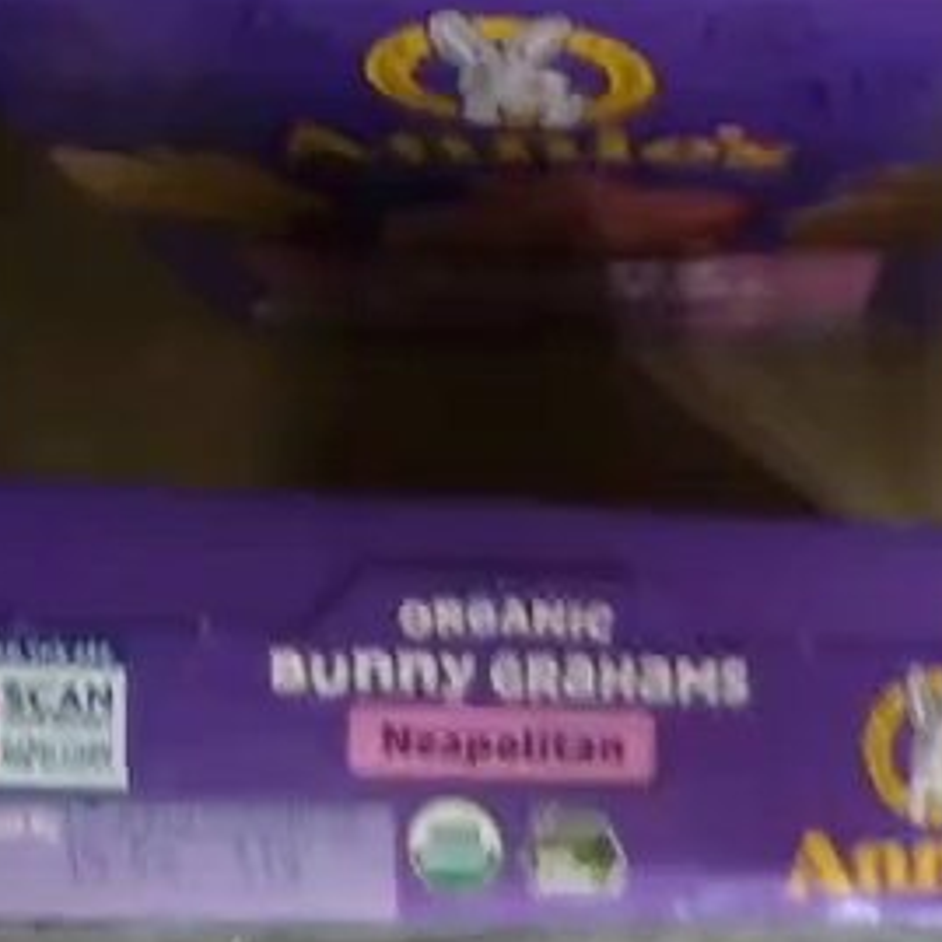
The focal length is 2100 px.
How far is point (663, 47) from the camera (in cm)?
24.1
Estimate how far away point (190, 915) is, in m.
0.22
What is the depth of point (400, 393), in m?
0.42
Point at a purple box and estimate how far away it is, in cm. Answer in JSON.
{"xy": [141, 709], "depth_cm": 21.8}
